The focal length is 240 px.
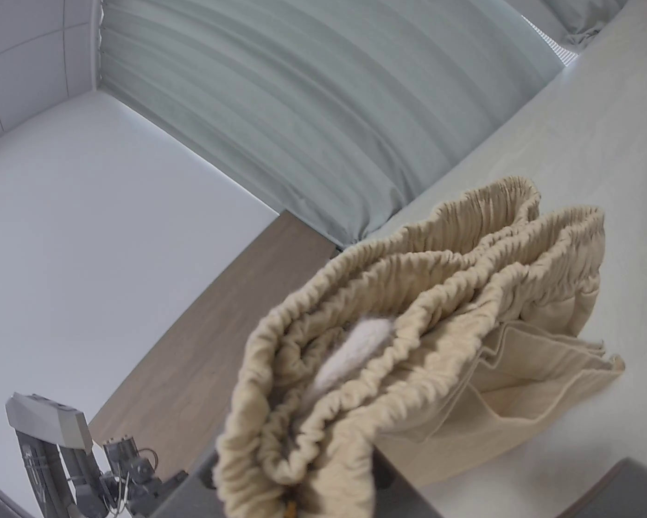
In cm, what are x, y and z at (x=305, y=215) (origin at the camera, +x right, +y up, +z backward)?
(-10.8, 26.2, -143.9)

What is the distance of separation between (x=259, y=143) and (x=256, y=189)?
0.289 metres

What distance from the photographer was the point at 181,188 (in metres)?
1.242

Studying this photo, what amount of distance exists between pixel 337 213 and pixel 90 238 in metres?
1.318

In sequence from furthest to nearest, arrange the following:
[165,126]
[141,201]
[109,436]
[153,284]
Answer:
[165,126] → [141,201] → [153,284] → [109,436]

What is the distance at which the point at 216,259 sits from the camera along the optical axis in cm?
112.8

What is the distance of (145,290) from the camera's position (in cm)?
87.8

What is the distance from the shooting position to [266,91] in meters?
1.039

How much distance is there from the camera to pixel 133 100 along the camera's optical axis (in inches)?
49.93

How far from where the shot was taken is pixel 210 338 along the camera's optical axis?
0.893 metres

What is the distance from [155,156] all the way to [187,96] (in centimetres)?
43.3

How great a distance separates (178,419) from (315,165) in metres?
1.312

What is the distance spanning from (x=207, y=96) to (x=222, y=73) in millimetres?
171

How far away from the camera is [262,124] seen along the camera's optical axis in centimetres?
117.0

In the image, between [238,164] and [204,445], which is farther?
[238,164]

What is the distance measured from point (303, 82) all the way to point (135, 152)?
1.139 metres

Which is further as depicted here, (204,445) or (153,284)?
(153,284)

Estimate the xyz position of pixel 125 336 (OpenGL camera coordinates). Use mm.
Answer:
(-789, -306, -741)

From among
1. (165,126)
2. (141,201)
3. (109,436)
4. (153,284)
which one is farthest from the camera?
(165,126)

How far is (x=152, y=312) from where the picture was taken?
2.782 feet

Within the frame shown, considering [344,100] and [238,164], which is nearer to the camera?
[344,100]

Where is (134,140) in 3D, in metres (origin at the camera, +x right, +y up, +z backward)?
(-1.242, 0.831, -1.236)

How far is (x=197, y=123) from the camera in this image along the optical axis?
4.127 ft
